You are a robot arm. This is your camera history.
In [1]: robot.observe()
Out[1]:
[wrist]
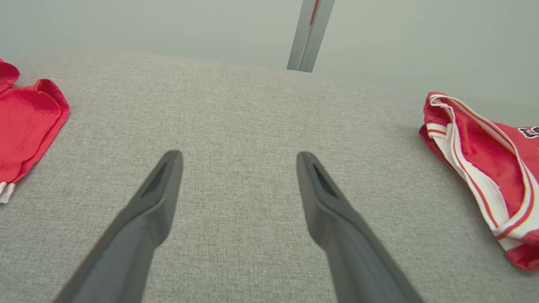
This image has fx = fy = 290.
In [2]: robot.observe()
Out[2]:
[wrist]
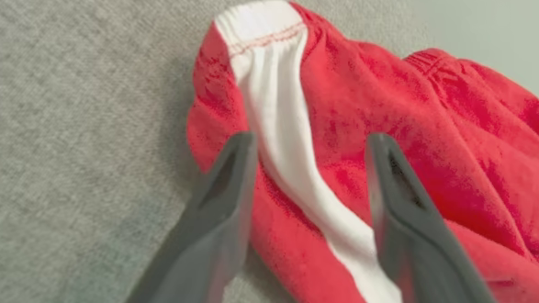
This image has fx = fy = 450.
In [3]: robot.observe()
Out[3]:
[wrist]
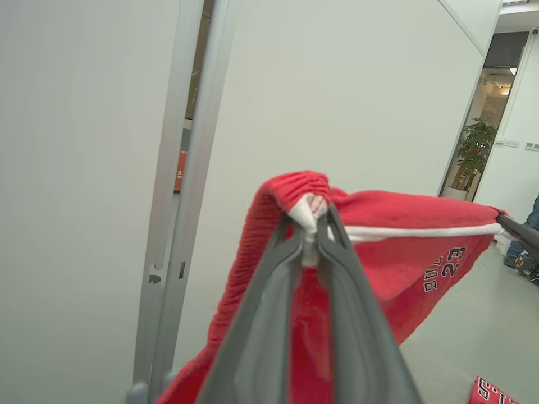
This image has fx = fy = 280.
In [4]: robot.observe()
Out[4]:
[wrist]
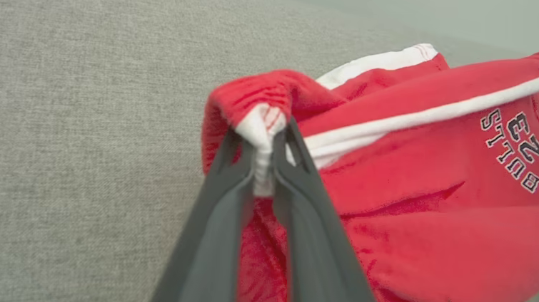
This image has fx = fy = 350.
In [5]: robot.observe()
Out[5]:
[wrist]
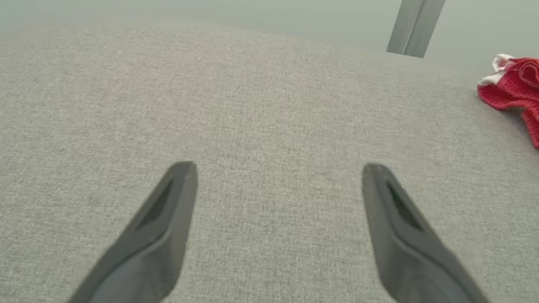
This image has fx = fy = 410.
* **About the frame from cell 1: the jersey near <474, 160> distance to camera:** 0.312 m.
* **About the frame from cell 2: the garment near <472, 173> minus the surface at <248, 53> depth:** 0.043 m.
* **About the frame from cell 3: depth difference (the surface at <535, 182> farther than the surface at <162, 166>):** 1.988 m.
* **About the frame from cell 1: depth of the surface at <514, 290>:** 0.230 m.
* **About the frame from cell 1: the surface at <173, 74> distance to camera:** 0.381 m.
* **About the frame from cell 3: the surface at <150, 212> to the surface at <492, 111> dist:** 3.820 m.
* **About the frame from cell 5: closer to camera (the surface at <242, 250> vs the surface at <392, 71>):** The surface at <242, 250>.
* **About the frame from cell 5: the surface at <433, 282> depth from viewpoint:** 0.073 m.
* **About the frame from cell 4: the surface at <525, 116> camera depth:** 0.278 m.
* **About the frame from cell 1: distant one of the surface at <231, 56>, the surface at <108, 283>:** The surface at <231, 56>.
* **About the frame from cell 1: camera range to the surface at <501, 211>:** 0.264 m.
